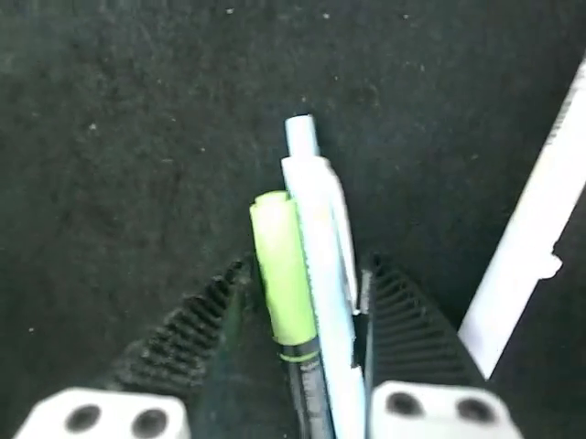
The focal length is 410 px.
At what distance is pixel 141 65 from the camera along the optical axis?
0.116 meters

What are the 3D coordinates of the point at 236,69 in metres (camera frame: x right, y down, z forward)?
(-0.015, -0.041, 0.116)

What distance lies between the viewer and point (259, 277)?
12.1cm

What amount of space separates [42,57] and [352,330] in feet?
0.379

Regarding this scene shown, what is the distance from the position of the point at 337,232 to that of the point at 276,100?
42 mm

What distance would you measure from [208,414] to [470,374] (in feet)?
0.180

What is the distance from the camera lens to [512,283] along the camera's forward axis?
11.7 centimetres

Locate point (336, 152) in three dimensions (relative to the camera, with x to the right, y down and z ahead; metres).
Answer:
(0.014, -0.018, 0.120)

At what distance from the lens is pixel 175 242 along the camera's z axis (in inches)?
4.94

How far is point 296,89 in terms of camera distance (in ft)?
0.384

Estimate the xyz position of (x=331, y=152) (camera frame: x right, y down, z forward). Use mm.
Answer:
(13, -18, 120)

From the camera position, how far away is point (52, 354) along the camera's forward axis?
0.132m

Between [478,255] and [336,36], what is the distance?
76 millimetres

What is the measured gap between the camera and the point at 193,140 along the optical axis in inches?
4.73

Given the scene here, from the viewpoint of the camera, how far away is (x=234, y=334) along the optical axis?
0.108 m

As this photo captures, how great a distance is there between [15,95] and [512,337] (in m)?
0.163

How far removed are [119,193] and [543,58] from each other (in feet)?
0.412

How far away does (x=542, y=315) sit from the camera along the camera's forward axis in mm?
127
